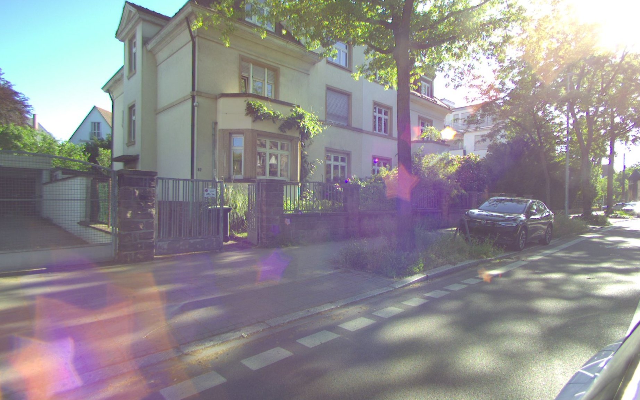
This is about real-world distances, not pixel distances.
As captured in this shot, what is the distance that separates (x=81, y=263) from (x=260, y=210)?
417 centimetres

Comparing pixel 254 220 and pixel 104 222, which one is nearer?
pixel 104 222

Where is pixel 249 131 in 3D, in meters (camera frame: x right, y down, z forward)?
(-2.74, -2.55, 13.25)

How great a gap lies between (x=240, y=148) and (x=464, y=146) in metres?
36.1

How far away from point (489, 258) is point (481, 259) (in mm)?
408

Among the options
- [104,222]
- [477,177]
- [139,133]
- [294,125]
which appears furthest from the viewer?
[477,177]

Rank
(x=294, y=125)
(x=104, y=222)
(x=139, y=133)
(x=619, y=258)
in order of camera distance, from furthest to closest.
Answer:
1. (x=139, y=133)
2. (x=294, y=125)
3. (x=619, y=258)
4. (x=104, y=222)

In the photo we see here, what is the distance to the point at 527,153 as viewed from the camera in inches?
1059

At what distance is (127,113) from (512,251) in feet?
58.5

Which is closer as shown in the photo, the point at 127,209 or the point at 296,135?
the point at 127,209

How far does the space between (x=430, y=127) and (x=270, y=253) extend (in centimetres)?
1828

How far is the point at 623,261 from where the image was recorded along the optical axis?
8794 millimetres

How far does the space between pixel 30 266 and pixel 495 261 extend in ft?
32.1

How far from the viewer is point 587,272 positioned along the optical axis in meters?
7.49

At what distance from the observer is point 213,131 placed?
13378mm

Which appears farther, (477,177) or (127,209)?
(477,177)

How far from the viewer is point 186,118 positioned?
44.6 ft

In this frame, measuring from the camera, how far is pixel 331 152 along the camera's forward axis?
18424mm

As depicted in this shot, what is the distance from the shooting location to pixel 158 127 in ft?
52.2

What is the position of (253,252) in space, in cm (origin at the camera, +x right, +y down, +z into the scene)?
(-161, 121, 823)

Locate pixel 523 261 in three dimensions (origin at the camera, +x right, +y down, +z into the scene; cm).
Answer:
(511, 149, 879)

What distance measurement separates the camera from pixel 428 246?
8309 mm

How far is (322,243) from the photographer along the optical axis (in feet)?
32.8
